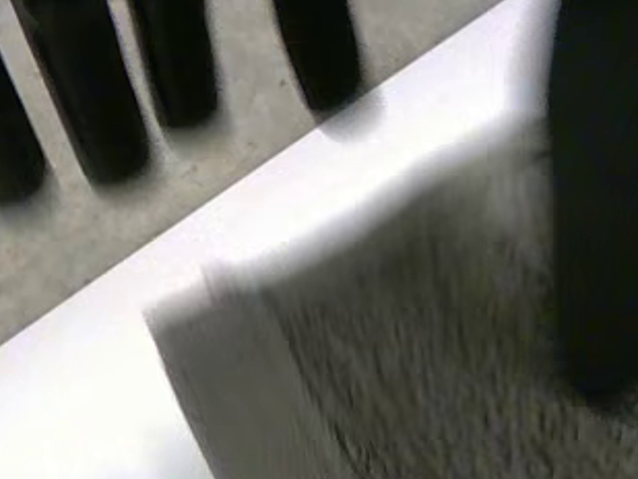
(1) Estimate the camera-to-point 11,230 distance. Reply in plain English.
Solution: The depth is 486 mm.
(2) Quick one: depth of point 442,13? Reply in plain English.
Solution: I'd estimate 598 mm.
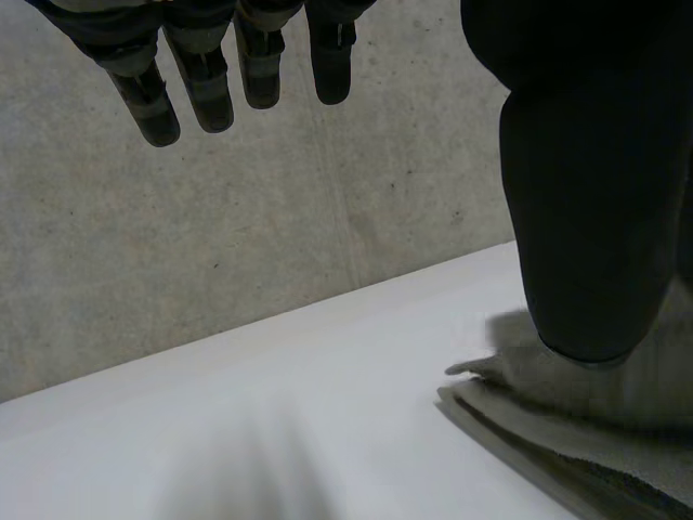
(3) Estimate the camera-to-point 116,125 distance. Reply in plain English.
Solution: The depth is 571 mm.
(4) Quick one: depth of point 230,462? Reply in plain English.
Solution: I'd estimate 303 mm.
